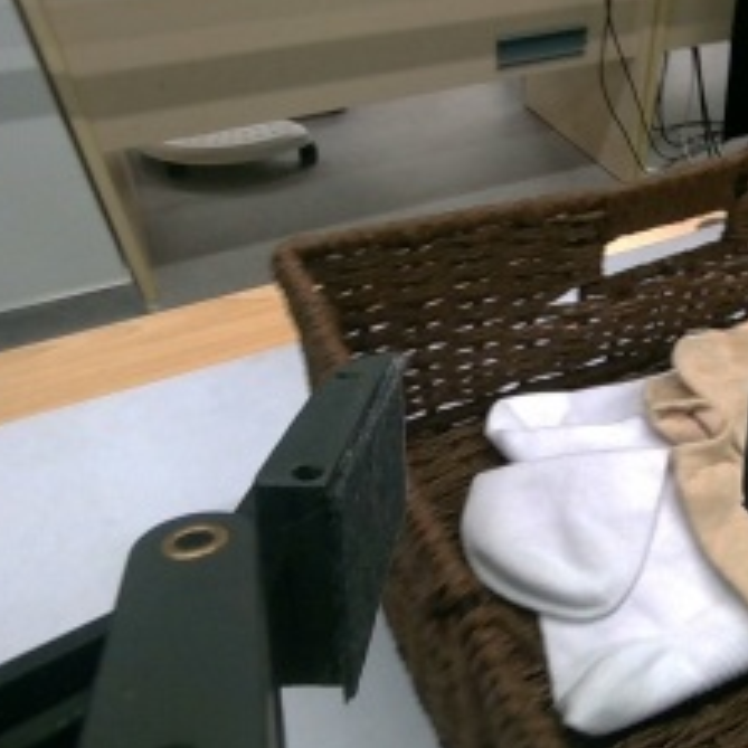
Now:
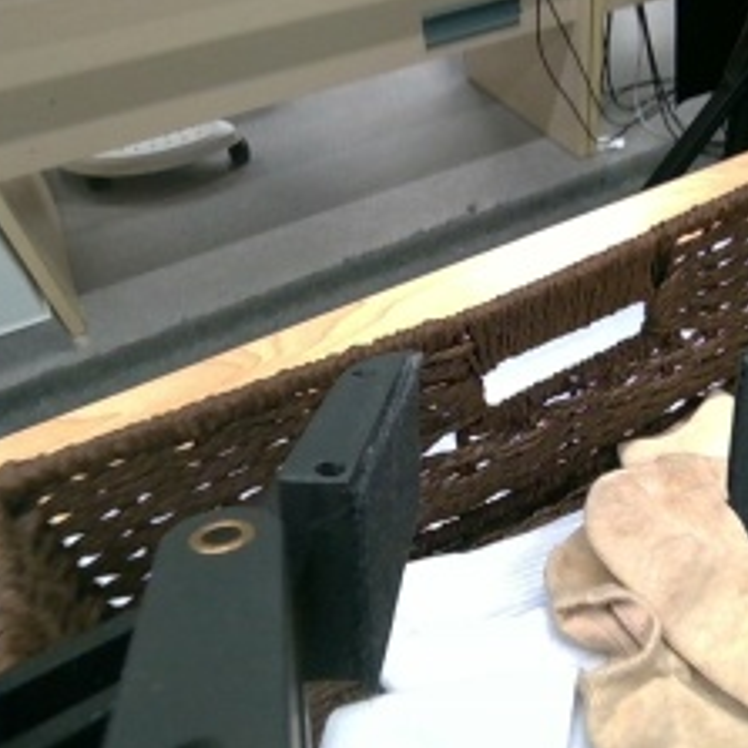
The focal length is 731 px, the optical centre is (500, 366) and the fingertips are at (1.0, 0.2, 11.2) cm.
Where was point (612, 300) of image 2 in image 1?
[704, 202]
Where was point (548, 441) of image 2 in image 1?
[643, 312]
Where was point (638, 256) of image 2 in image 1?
[727, 169]
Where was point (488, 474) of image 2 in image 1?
[597, 329]
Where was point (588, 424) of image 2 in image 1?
[672, 308]
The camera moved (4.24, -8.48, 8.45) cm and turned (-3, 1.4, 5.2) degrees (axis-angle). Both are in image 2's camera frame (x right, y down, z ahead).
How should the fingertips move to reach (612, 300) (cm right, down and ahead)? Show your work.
Same point in image 1: (704, 202)
Lens distortion: small
Corrected for the turn = (704, 202) rotated by (3, -1.4, -5.2) degrees = (670, 145)
Shift in y = 145 - 300 = -155 px
Pixels from centre = 145 - 366 = -221 px
Depth = (focal length × move down - pixels from centre × move ahead) / shift = (731 × (-8.48) - (-221) × 8.45) / (-155) = (-6198.88 - (-1867.45)) / (-155) = -4331.43 / (-155) = 27.9 cm
Right of the camera = (x - centre x) × depth / focal length = (612 - 500) × 27.9 / 731 = 4.3 cm
Down from the camera = (y - centre y) × depth / focal length = (300 - 366) × 27.9 / 731 = -2.5 cm
Offset = (right, down, depth) - fingertips = (4.3, -2.5, 27.9) - (1.0, 0.2, 11.2) = (3.3, -2.7, 16.7) cm
Would the fingertips close on that exact spot? no
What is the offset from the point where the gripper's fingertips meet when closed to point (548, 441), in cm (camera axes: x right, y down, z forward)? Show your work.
Same point in image 1: (643, 312)
Lens distortion: small
Corrected for the turn = (643, 312) rotated by (3, -1.4, -5.2) degrees = (618, 262)
Shift in y = 262 - 441 = -179 px
Pixels from centre = 262 - 366 = -104 px
Depth = (focal length × move down - pixels from centre × move ahead) / shift = (731 × (-8.48) - (-104) × 8.45) / (-179) = (-6198.88 - (-878.8)) / (-179) = -5320.08 / (-179) = 29.7 cm
Right of the camera = (x - centre x) × depth / focal length = (548 - 500) × 29.7 / 731 = 2.0 cm
Down from the camera = (y - centre y) × depth / focal length = (441 - 366) × 29.7 / 731 = 3.0 cm
Offset = (right, down, depth) - fingertips = (2.0, 3.0, 29.7) - (1.0, 0.2, 11.2) = (1.0, 2.8, 18.5) cm
Would the fingertips close on that exact spot? no
